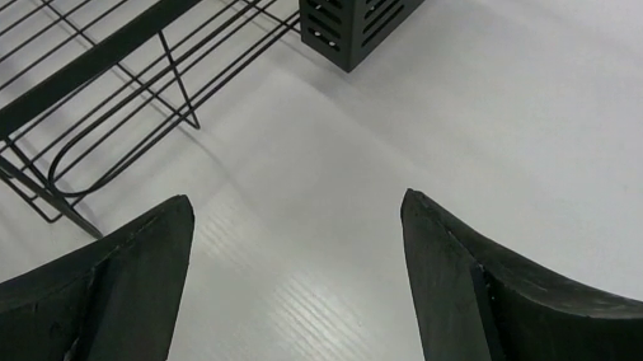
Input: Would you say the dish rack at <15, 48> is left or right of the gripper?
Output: Left.
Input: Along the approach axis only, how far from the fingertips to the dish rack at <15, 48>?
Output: 26.3 centimetres.
